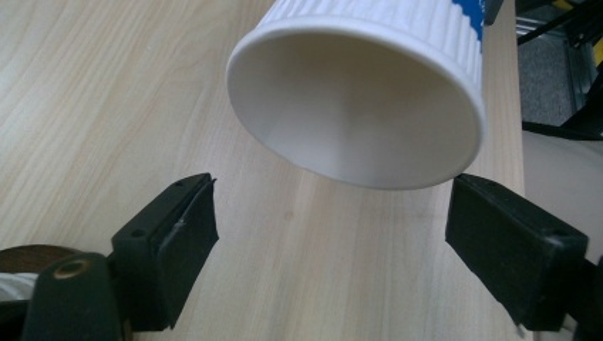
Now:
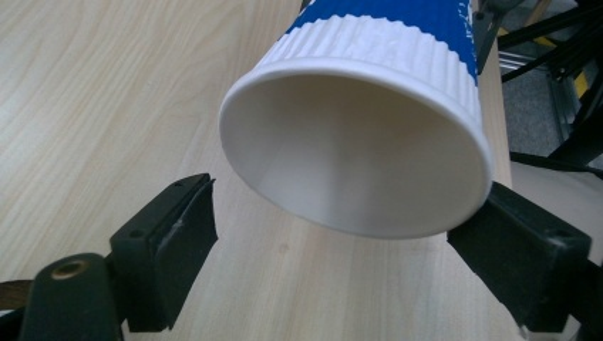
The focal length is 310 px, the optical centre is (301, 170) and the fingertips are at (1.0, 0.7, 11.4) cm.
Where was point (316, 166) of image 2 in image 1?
[323, 125]
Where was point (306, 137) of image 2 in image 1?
[311, 96]
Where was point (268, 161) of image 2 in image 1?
[275, 119]
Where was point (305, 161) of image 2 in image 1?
[310, 122]
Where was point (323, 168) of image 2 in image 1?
[329, 129]
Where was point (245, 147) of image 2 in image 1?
[253, 104]
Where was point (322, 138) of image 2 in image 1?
[328, 98]
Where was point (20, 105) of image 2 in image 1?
[19, 72]
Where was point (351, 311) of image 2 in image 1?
[356, 276]
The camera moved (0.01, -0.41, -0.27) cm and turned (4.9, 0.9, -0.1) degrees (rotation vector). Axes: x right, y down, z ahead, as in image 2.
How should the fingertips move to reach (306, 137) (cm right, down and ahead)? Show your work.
Same point in image 1: (311, 96)
Lens distortion: small
Corrected for the turn = (311, 96) rotated by (-4.9, -0.9, 0.1) degrees = (306, 124)
Disparity in y = 124 - 137 = -13 px
Pixels from centre = 124 - 170 = -46 px
Depth = (focal length * move down - pixels from centre * move ahead) / disparity = (310 * (-0.41) - (-46) * (-0.27)) / (-13) = (-127.1 - 12.42) / (-13) = -139.52 / (-13) = 10.7 cm
Right of the camera = (x - centre x) * depth / focal length = (306 - 301) * 10.7 / 310 = 0.2 cm
Down from the camera = (y - centre y) * depth / focal length = (137 - 170) * 10.7 / 310 = -1.1 cm
From the fingertips = (right, down, depth) - fingertips = (0.2, -1.1, 10.7) - (1.0, 0.7, 11.4) = (-0.8, -1.8, -0.7) cm
Would the fingertips close on that exact spot? no
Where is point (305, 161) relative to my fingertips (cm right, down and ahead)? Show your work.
Same point in image 1: (310, 122)
Lens distortion: small
Corrected for the turn = (310, 122) rotated by (-4.9, -0.9, 0.1) degrees = (305, 149)
Disparity in y = 149 - 161 = -12 px
Pixels from centre = 149 - 170 = -21 px
Depth = (focal length * move down - pixels from centre * move ahead) / disparity = (310 * (-0.41) - (-21) * (-0.27)) / (-12) = (-127.1 - 5.67) / (-12) = -132.77 / (-12) = 11.1 cm
Right of the camera = (x - centre x) * depth / focal length = (305 - 301) * 11.1 / 310 = 0.1 cm
Down from the camera = (y - centre y) * depth / focal length = (161 - 170) * 11.1 / 310 = -0.3 cm
From the fingertips = (right, down, depth) - fingertips = (0.1, -0.3, 11.1) - (1.0, 0.7, 11.4) = (-0.9, -1.0, -0.3) cm
Would the fingertips close on that exact spot? maybe
